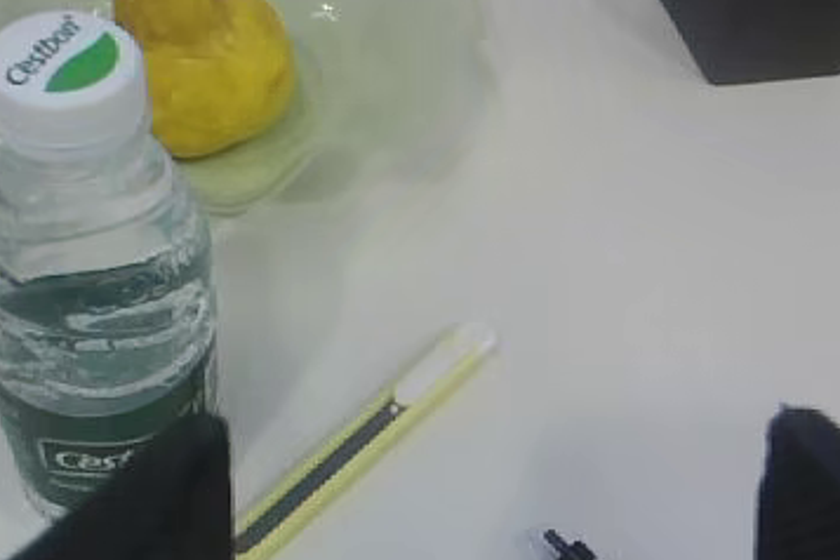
Operator: The bottle at <88, 245> would end up on which side, left or right, if the picture were turned through 360°?
Robot: Left.
Operator: From the camera's view, which way should the gripper move to reach the pear at <220, 62>: right or left?
Robot: Left.
Operator: A helper must lay a rope straight from the camera to one object. Which requires the shortest rope, the pear at <220, 62> or the bottle at <88, 245>?
Robot: The bottle.
Operator: Does the bottle at <88, 245> fail to be farther from the lens than the pear at <220, 62>?
Robot: Yes.
Operator: In a top-to-bottom list of what's in the photo, would the bottle at <88, 245> be placed after the pear at <220, 62>?
Robot: Yes.
Operator: If the camera pans left, does the bottle at <88, 245> leave the frame later or earlier than whatever is at the centre right now?
Robot: Later.
